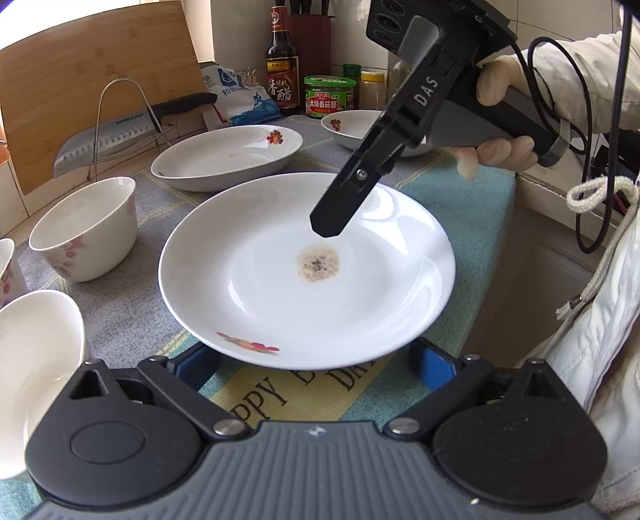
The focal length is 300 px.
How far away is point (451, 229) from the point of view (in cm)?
24.1

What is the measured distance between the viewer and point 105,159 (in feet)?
1.090

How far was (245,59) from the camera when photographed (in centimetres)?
51.4

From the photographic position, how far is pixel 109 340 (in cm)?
15.2

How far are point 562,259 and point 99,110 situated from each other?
80.6cm

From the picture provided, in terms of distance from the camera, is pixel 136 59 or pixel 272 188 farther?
pixel 136 59

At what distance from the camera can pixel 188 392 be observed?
0.074m

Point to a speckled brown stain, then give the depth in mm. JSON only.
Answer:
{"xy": [308, 276], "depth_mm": 188}

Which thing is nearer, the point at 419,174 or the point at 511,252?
the point at 419,174

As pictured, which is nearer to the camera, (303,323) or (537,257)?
(303,323)

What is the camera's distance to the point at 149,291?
0.185 m

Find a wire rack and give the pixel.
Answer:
(98, 127)

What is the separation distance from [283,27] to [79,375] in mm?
615

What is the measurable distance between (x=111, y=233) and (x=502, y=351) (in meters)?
0.773

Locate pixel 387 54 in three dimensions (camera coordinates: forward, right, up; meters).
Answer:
(0.489, 0.147, 0.438)

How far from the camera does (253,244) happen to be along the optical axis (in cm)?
21.2

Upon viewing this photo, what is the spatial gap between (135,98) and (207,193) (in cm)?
24.2

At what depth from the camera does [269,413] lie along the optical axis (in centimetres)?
12.7

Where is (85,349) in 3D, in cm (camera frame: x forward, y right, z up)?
(9.0, -9.3, -3.3)
